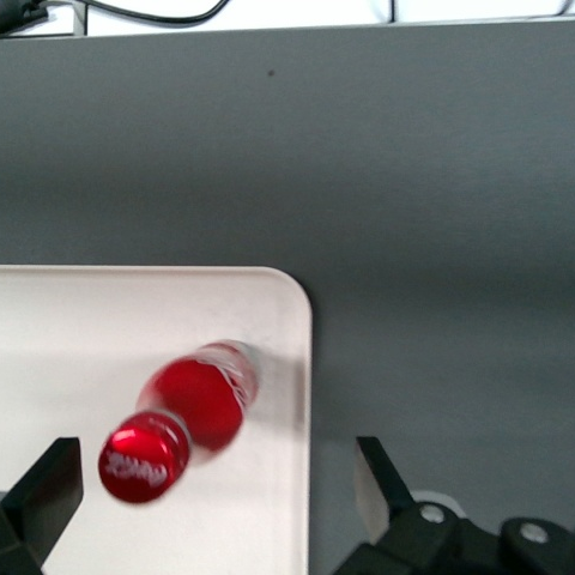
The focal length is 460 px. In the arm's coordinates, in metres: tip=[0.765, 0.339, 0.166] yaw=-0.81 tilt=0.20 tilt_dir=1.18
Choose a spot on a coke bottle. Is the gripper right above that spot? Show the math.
Coke bottle: pixel (194, 407)
Where the gripper would land: (232, 409)
Gap right in the image ≈ -0.015 m
Gap up in the image ≈ 0.005 m
Image right, in the arm's axes = (cos(yaw), sin(yaw)) = (cos(-0.81), sin(-0.81)) = (0.689, -0.724)
Image up, in the arm's axes = (-sin(yaw), cos(yaw)) = (0.724, 0.689)
Move = gap right · image right + gap up · image up = -0.015 · (0.689, -0.724) + 0.005 · (0.724, 0.689) = (-0.007, 0.014) m
Target = tip + move = (0.765, 0.339) + (-0.007, 0.014) = (0.758, 0.353) m
Distance to move = √((-0.007)² + 0.014²) = 0.016 m
Lined up (within 0.02 m)? 0.016 < 0.02, so yes
